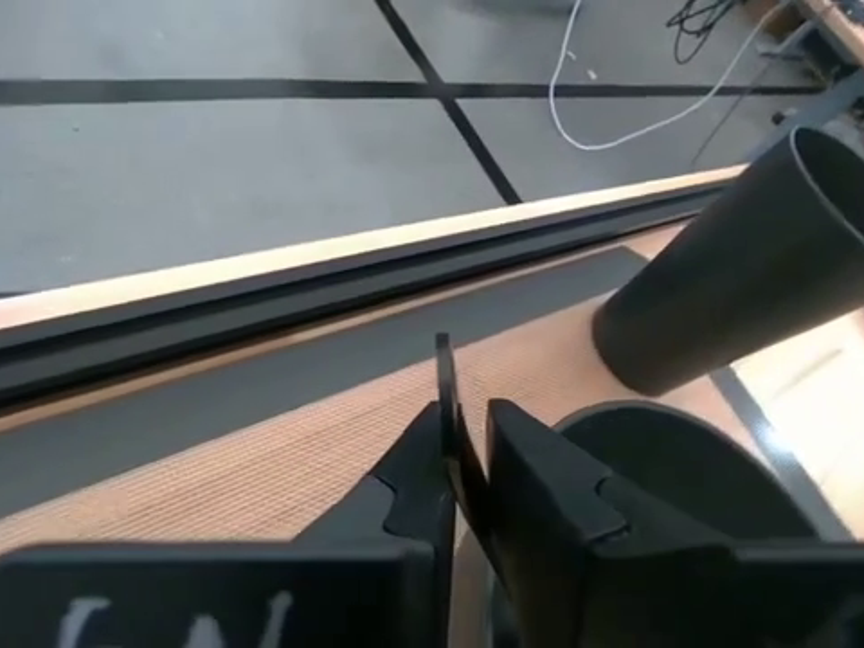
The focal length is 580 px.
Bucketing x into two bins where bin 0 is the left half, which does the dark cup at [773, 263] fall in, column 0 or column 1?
Column 1
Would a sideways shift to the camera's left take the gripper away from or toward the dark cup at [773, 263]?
Away from
